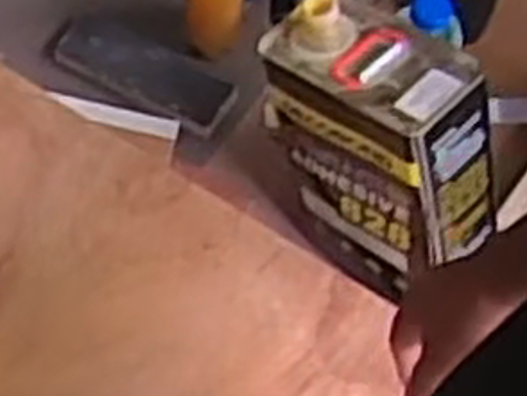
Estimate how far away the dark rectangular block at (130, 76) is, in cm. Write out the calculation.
Edge pixels: (57, 32), (226, 113)
True size ≈ 18.0 cm
Size in pixels = sqrt((226 - 57)^2 + (113 - 32)^2) = 187 px
Focal length ≈ 1340 px
Depth = focal length * true size / size in pixels = 1340 * 18.0 / 187 = 129.0 cm
